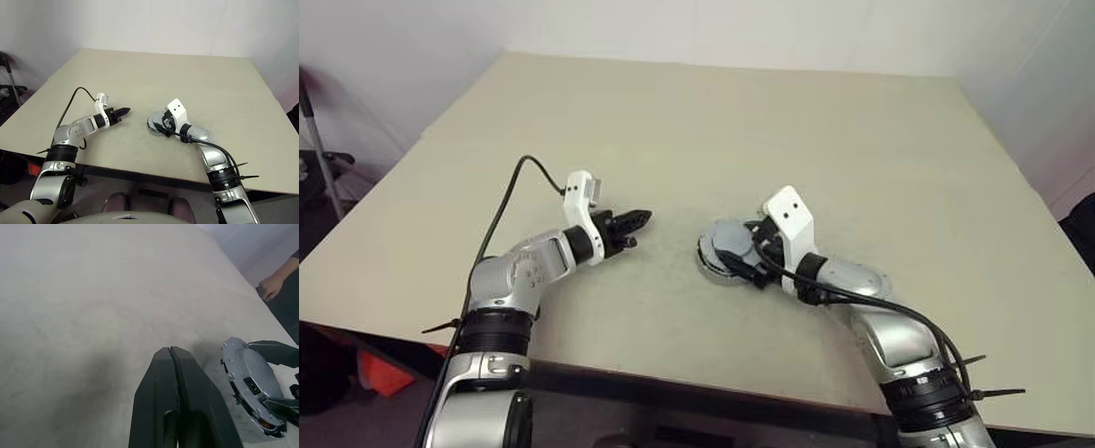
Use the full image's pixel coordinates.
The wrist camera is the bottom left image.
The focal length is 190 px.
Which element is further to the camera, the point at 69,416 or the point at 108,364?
the point at 108,364

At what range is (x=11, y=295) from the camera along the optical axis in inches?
4.99

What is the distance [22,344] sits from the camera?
0.114m

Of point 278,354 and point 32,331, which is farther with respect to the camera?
point 278,354

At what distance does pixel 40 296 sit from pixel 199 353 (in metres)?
0.163

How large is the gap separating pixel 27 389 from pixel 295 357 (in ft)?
0.852

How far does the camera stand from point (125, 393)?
13.3cm

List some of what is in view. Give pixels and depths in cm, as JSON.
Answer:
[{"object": "motor housing", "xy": [264, 423], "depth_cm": 13.1}]

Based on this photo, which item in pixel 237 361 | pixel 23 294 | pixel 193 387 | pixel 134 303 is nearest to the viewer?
pixel 193 387

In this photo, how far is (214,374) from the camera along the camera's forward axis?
17.1cm

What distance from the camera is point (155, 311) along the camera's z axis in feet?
0.660

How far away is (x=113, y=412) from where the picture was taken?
0.121m

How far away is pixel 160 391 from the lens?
64 mm

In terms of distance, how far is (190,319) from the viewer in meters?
0.233

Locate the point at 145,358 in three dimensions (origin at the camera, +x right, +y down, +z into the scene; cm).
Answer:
(-0.3, 1.8, 16.0)

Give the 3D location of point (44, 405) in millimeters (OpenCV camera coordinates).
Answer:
(-59, 39, 103)

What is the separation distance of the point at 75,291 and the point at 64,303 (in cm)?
1.7

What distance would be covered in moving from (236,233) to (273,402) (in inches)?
37.53
